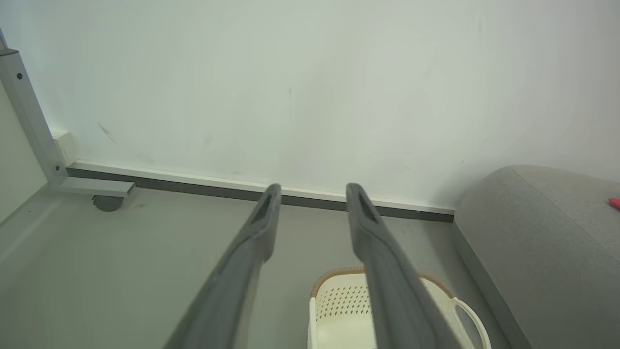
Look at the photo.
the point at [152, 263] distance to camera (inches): 20
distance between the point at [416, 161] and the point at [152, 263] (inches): 29
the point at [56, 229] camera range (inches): 21
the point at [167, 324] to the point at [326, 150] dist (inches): 20
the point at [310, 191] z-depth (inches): 29
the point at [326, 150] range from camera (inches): 26
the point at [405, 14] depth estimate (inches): 19
